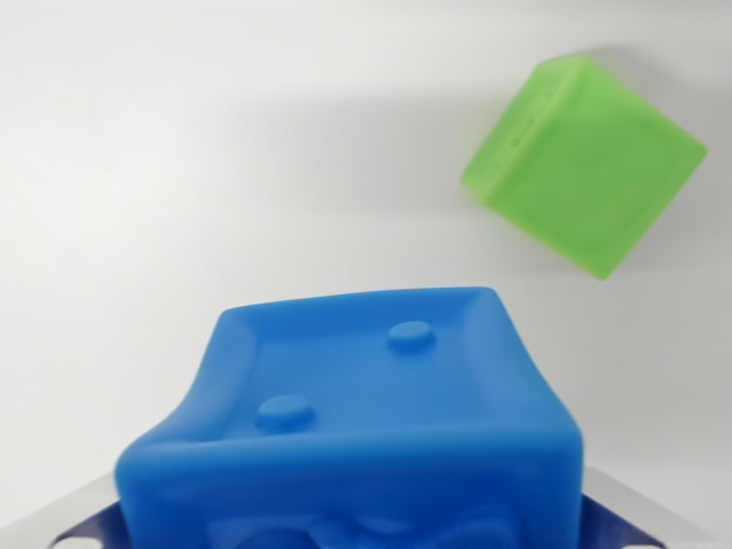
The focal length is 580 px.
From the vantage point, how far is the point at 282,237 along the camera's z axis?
9.98 inches

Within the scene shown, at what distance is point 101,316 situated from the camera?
26.5 cm

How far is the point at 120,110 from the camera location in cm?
24.0

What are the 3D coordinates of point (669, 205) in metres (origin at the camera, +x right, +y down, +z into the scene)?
(0.129, -0.029, 0.247)

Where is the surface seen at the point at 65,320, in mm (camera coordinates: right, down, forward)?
(-136, 21, 266)

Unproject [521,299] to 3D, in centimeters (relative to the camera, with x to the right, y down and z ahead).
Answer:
(7.0, 1.1, 26.0)

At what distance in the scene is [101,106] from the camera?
0.239m

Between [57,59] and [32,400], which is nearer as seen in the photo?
[57,59]

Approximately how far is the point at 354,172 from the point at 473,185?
0.054m

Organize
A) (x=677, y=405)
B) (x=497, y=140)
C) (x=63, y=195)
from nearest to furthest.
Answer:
1. (x=497, y=140)
2. (x=63, y=195)
3. (x=677, y=405)

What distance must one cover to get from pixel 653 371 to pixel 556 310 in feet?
0.185

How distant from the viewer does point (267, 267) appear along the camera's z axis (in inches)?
10.13

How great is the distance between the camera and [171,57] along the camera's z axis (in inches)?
9.20

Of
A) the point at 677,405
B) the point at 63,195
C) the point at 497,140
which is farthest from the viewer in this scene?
the point at 677,405

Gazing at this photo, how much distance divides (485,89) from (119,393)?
0.213m

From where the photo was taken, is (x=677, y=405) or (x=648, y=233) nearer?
(x=648, y=233)

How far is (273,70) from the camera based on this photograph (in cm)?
23.4

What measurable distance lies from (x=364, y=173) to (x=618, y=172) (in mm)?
99

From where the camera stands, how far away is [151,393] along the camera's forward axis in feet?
0.904

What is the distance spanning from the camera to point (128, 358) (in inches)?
10.66

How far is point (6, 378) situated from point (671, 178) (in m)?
0.293

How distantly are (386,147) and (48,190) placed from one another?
144mm
